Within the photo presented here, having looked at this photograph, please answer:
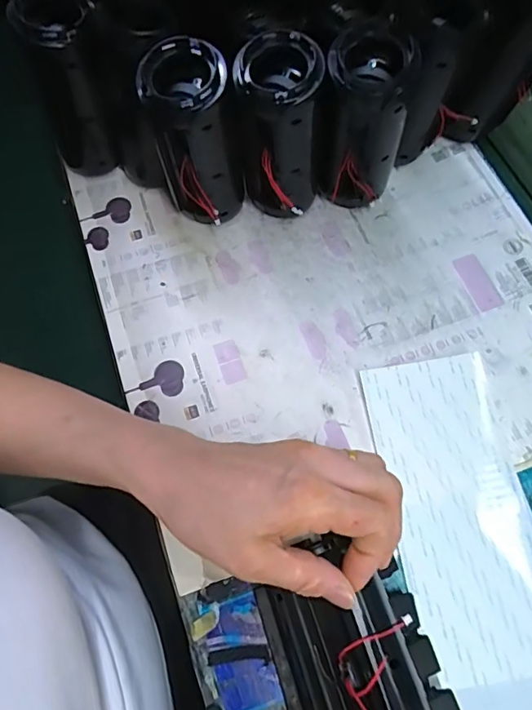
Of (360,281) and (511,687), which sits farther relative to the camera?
(360,281)

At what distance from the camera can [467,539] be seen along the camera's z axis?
346mm

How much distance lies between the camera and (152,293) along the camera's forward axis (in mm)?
428

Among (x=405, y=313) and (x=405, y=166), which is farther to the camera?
(x=405, y=166)

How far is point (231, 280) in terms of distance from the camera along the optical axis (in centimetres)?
43.2

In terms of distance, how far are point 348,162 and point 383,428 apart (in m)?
0.214

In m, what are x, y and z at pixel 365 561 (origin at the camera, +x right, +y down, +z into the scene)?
(0.054, 0.112, 0.268)

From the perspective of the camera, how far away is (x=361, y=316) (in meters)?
0.418

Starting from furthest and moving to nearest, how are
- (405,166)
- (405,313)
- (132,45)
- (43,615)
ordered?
(405,166) > (405,313) > (132,45) > (43,615)

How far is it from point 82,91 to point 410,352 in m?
0.336

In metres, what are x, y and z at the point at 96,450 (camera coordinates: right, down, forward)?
(-0.097, 0.054, 0.281)

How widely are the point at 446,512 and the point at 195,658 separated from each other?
0.197 meters

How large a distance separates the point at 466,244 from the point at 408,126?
0.115 metres

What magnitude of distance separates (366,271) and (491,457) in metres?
0.183

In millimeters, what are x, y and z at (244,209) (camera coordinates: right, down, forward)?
(-20, -136, 459)

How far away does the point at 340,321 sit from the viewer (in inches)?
16.33

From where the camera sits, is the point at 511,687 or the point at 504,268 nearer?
the point at 511,687

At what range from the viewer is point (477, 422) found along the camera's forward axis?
14.55 inches

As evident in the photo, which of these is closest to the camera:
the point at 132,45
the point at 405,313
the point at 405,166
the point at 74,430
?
the point at 74,430

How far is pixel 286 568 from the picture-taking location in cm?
25.7

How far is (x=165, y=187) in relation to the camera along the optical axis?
0.472 m

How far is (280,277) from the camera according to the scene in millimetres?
433

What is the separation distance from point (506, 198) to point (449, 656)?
15.00 inches
